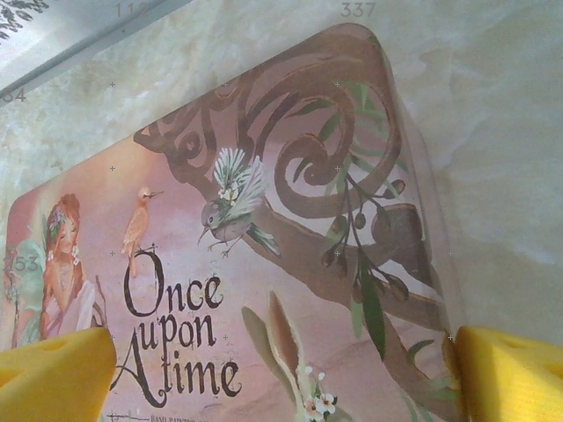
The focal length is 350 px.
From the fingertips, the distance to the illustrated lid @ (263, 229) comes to 3.6 centimeters.
